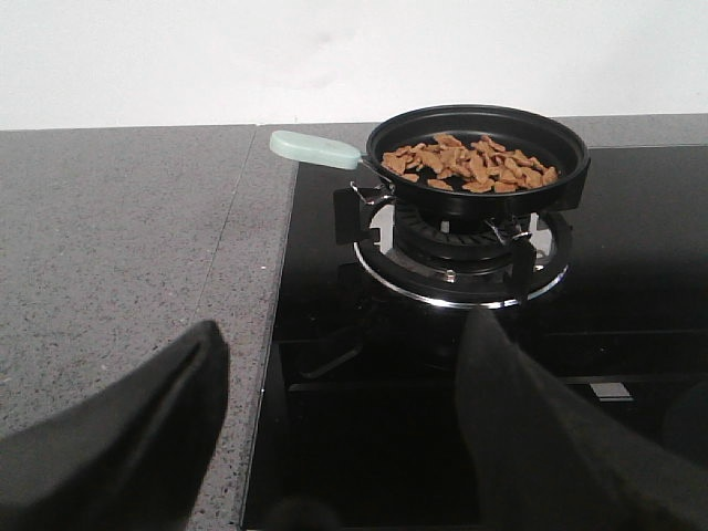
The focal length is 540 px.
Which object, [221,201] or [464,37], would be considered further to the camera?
[464,37]

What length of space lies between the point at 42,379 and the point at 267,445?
0.163 metres

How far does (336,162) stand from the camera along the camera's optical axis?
0.372 m

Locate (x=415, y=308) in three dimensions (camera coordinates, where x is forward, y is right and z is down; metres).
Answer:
(0.394, 0.044, 0.049)

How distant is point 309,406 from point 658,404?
8.15 inches

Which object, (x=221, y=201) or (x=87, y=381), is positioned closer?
(x=87, y=381)

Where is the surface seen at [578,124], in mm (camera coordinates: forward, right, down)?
(668, 273, -142)

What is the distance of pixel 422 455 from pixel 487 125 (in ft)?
0.970

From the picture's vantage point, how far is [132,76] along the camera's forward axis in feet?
2.138

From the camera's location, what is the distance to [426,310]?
392 millimetres

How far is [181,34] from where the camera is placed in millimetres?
624

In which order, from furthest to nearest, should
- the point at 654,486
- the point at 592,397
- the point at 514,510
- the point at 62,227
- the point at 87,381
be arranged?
1. the point at 62,227
2. the point at 87,381
3. the point at 592,397
4. the point at 514,510
5. the point at 654,486

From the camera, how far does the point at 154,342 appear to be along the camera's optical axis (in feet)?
1.246

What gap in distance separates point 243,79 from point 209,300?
0.341 meters

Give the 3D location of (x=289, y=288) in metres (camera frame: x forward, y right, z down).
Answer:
(0.419, -0.051, 0.037)

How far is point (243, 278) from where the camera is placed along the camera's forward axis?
436 mm

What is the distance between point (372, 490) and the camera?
0.284 meters

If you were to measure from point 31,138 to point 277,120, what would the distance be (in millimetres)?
296

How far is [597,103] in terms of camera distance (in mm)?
681

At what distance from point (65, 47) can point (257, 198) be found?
311 mm

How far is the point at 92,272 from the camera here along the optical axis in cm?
44.5

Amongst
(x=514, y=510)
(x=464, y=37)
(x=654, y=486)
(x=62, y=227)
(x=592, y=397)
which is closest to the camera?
(x=654, y=486)

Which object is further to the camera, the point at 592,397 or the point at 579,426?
the point at 592,397
